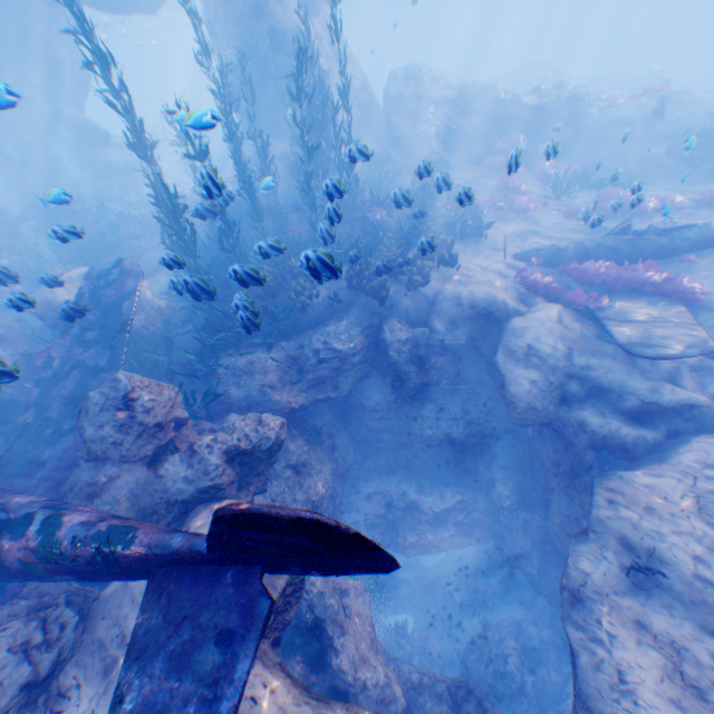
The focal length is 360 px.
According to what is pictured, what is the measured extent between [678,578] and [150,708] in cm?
763

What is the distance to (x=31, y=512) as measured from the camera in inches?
190

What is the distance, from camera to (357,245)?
40.5ft

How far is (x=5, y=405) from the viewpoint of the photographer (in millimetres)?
9516

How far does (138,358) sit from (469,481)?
11263mm

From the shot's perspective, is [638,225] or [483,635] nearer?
[483,635]

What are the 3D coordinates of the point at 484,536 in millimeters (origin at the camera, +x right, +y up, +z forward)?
(4445, -6230, 12422)

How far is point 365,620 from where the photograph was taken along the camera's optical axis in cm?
795

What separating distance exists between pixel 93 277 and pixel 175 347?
273cm

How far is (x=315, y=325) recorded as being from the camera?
11.0 metres

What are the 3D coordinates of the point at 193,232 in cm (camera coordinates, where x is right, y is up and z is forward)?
(-447, 341, 977)

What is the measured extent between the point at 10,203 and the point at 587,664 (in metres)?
25.9

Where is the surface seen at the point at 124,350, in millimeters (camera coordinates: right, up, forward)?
(-5421, 143, 8320)

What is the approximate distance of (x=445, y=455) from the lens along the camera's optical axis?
503 inches

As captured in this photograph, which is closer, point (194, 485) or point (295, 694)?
point (295, 694)

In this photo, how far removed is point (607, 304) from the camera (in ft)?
34.0

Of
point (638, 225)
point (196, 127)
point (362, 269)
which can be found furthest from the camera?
point (638, 225)

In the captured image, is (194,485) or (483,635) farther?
(483,635)

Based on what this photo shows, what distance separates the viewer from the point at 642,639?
5.55 meters

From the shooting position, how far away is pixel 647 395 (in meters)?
8.34

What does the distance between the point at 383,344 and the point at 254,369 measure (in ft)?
12.3

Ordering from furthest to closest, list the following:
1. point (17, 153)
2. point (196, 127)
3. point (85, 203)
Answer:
point (17, 153), point (85, 203), point (196, 127)

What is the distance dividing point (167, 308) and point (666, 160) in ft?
81.7
